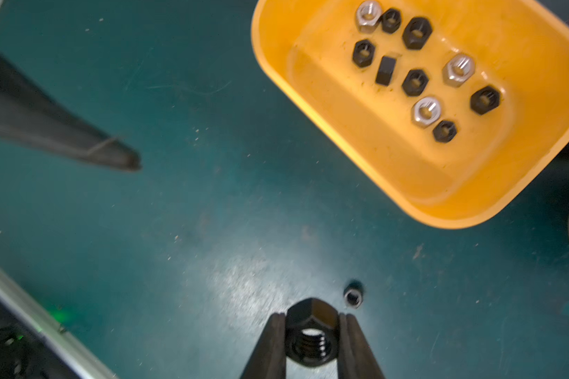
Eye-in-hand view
A straight line from the black nut located at column 312, row 318 to the silver nut located at column 458, row 68 would be 10in long.
The depth of the black nut located at column 312, row 318 is 3in.
The depth of the silver nut located at column 458, row 68 is 9in.
